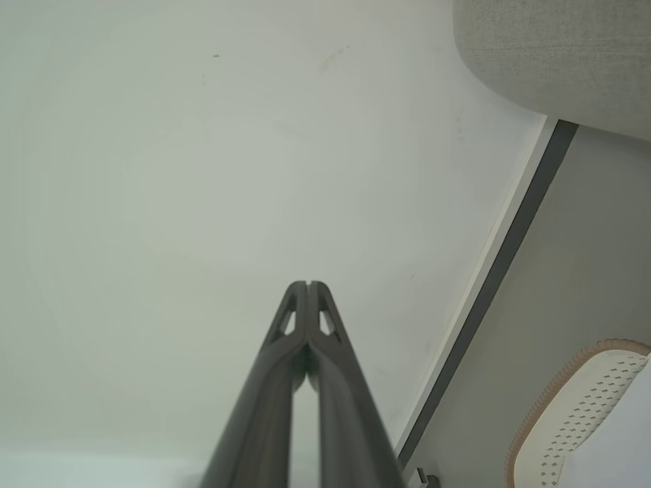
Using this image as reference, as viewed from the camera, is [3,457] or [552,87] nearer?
[552,87]

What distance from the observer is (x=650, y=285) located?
435 mm

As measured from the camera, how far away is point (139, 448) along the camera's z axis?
855mm

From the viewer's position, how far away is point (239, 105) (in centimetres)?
50.7

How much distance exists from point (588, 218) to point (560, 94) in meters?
0.364

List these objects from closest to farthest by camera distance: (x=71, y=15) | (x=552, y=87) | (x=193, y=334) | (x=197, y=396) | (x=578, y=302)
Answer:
(x=552, y=87) → (x=71, y=15) → (x=578, y=302) → (x=193, y=334) → (x=197, y=396)

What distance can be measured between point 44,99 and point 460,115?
2.071ft

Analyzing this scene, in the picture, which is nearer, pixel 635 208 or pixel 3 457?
pixel 635 208

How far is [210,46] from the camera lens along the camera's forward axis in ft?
1.537

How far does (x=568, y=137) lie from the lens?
0.581 m

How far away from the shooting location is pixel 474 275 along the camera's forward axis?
2.284ft

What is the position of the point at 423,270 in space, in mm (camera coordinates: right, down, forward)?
(199, 55, 682)

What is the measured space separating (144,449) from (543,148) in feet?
3.881

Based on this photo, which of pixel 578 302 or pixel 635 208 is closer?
pixel 635 208

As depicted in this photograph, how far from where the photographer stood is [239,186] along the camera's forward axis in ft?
1.841

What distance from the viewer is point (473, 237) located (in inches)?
25.92

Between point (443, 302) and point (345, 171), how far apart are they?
370 mm

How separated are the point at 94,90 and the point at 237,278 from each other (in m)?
0.370

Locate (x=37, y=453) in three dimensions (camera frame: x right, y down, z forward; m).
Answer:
(-0.816, 0.592, 0.828)

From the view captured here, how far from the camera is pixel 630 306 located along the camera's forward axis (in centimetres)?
45.5

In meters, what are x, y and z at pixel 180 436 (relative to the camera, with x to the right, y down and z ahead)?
(-0.398, 0.528, 0.849)

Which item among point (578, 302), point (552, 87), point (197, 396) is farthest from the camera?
point (197, 396)

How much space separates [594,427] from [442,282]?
34.3 centimetres
